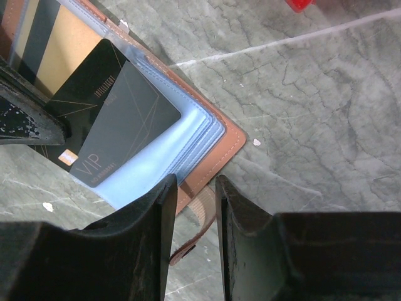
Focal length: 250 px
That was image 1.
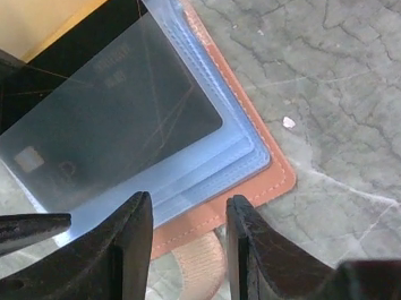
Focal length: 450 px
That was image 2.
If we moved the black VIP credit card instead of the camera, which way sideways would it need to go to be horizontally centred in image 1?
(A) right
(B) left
A
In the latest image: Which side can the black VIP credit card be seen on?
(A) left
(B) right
A
